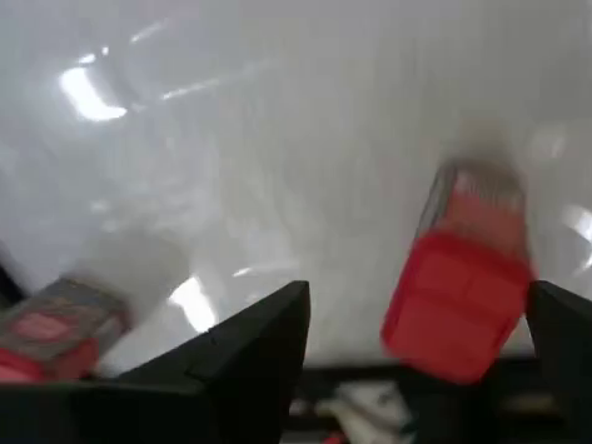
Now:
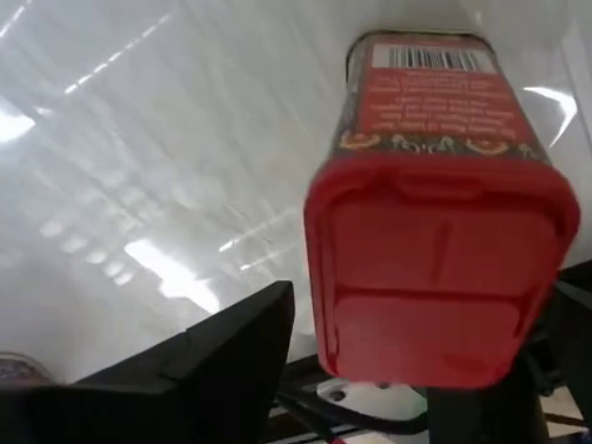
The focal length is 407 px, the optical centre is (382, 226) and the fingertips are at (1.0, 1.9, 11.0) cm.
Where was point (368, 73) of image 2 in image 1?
[454, 188]
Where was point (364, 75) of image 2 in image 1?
[452, 189]
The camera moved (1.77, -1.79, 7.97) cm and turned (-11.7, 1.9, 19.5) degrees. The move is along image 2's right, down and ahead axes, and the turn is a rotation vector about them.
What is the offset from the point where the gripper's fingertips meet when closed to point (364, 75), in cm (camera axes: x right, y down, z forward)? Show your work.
Same point in image 1: (452, 189)
Lens distortion: small
With the camera's turn undone = (452, 189) rotated by (11.7, -1.9, -19.5) degrees = (410, 84)
Parallax in x = 410 − 364 = 46 px
Pixels from centre = 410 − 382 = 28 px
Depth = (focal length × move right − pixels from centre × move ahead) ÷ parallax = (407 × 1.77 − 28 × 7.97) ÷ 46 = (720.39 − 223.16) ÷ 46 = 497.23 ÷ 46 = 10.8 cm
Right of the camera = (x − centre x) × depth ÷ focal length = (364 − 382) × 10.8 ÷ 407 = -0.5 cm
Down from the camera = (y − centre y) × depth ÷ focal length = (75 − 226) × 10.8 ÷ 407 = -4.0 cm
From the fingertips = (right, down, depth) − fingertips = (-0.5, -4.0, 10.8) − (1.0, 1.9, 11.0) = (-1.5, -5.9, -0.2) cm
Between the fingers? no
